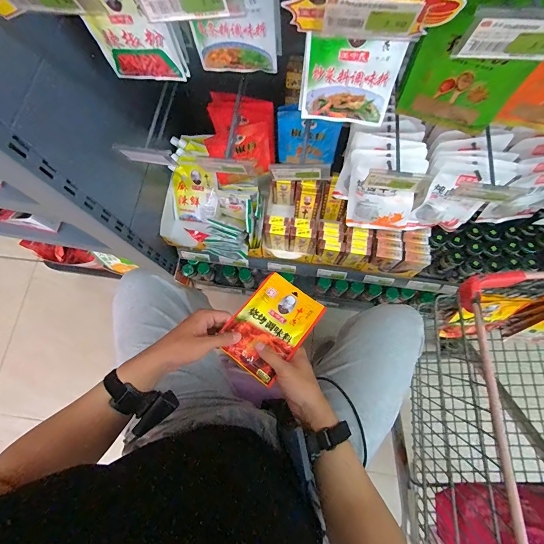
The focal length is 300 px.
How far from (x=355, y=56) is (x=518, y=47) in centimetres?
15.7

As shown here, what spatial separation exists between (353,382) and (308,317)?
0.157 meters

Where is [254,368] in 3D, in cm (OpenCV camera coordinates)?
(-2.7, 15.0, 46.8)

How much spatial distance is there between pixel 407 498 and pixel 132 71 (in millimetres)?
974

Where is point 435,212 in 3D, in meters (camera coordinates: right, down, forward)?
(0.325, -0.117, 0.598)

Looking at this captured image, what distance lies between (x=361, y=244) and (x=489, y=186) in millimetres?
291

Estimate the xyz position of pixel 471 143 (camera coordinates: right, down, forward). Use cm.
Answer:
(35.1, -22.5, 52.9)

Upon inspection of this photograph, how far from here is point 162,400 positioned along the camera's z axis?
0.453 meters

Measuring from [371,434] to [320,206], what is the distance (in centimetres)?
54.1

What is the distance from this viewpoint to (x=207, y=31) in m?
0.397

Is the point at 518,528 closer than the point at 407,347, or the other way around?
the point at 518,528

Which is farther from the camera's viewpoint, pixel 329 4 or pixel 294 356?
pixel 294 356

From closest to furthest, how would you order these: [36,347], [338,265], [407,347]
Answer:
[407,347] < [338,265] < [36,347]

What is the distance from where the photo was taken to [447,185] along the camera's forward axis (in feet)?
1.789

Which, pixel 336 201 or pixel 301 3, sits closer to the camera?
pixel 301 3

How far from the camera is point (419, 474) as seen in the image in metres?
0.626

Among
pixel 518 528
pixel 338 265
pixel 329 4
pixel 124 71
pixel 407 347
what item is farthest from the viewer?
pixel 338 265

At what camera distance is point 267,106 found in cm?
57.0

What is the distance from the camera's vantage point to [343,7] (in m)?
0.260

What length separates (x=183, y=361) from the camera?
17.67 inches

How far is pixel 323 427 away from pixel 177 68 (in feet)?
1.873

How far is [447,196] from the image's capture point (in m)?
0.563

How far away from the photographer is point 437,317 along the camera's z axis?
2.322ft
